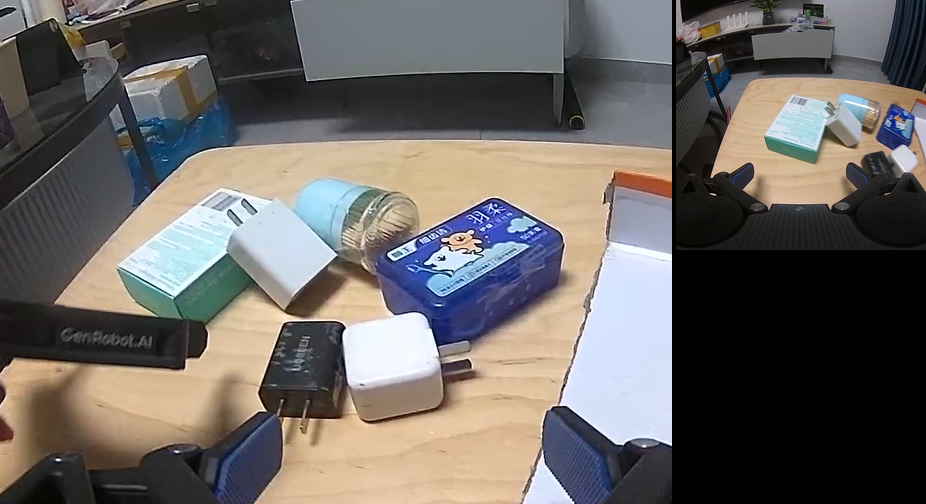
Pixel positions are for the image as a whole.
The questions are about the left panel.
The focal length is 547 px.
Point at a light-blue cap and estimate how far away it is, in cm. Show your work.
Position in the image: (317, 204)
Edge pixels: (315, 233), (338, 180)
Apparent size = sqrt((338 - 315)**2 + (233 - 180)**2) = 58 px
Real size ~ 3.4 cm
Distance from the camera = focal length * real size / apparent size = 547 * 3.4 / 58 = 32.1 cm
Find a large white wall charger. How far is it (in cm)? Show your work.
Position in the image: (282, 256)
Edge pixels: (247, 220), (311, 284)
Apparent size = sqrt((311 - 247)**2 + (284 - 220)**2) = 91 px
Real size ~ 5.0 cm
Distance from the camera = focal length * real size / apparent size = 547 * 5.0 / 91 = 30.1 cm
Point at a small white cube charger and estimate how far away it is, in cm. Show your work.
Position in the image: (395, 376)
Edge pixels: (382, 319), (402, 416)
Apparent size = sqrt((402 - 382)**2 + (416 - 319)**2) = 99 px
Real size ~ 4.4 cm
Distance from the camera = focal length * real size / apparent size = 547 * 4.4 / 99 = 24.3 cm
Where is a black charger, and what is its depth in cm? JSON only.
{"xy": [307, 368], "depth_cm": 23.8}
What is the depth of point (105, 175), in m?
0.655
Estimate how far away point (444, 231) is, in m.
0.289
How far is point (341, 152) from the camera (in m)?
0.446
